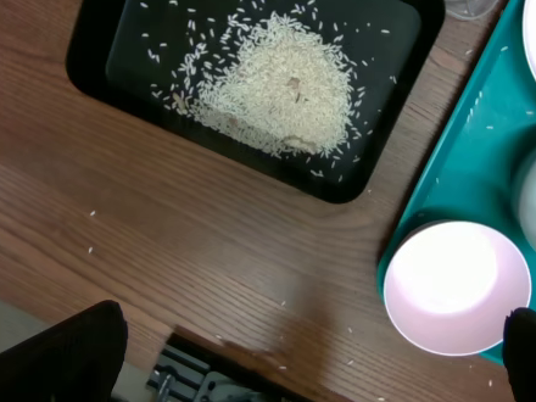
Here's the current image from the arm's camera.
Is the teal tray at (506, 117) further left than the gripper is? no
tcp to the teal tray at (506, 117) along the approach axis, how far 260 millimeters
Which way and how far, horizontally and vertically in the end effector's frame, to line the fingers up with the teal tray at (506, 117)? right by 163 millimeters, down by 26 millimeters
